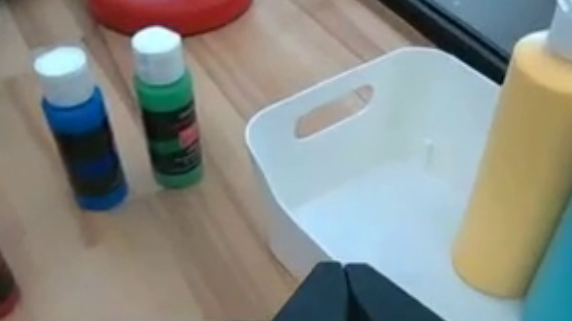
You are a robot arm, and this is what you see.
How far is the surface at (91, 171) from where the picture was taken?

375 millimetres

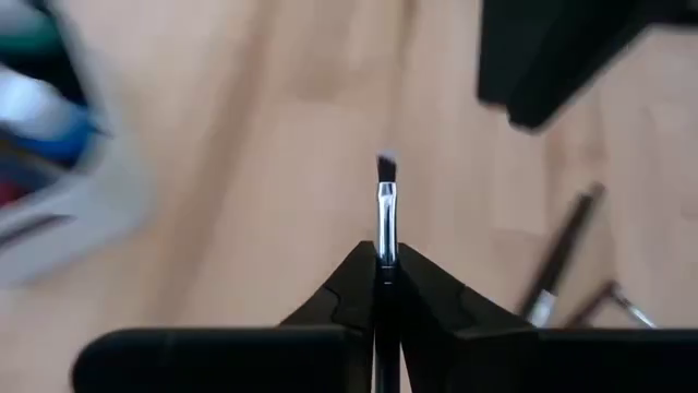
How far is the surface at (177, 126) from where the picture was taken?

290 millimetres

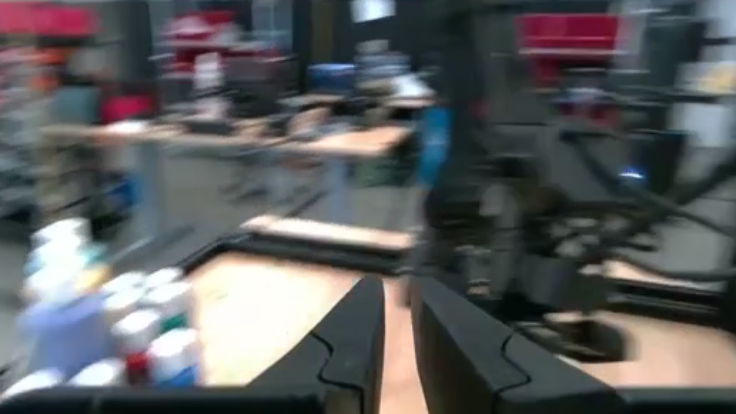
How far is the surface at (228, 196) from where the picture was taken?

3953 millimetres

